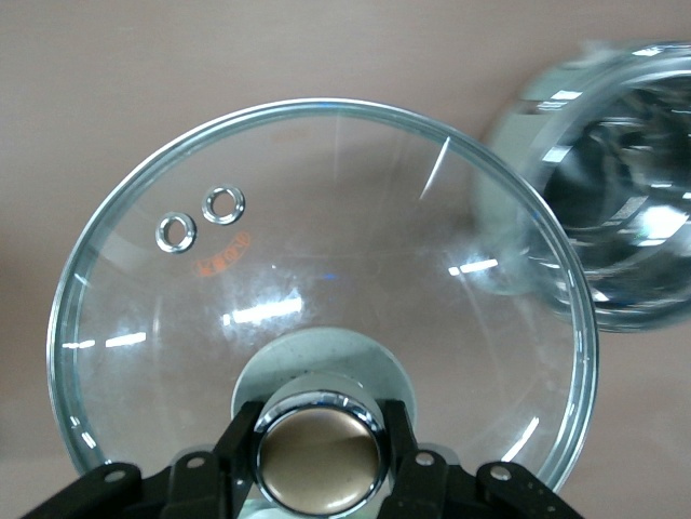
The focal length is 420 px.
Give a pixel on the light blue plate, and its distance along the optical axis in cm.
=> not in the image
Judging from the image, how far is the spot at [173, 177] from the spot at [652, 415]? (Unit: cm)
=> 65.8 cm
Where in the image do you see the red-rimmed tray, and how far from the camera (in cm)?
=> red-rimmed tray not found
i need the depth for the lid located at [323, 260]
(Unit: cm)
=> 21.5 cm
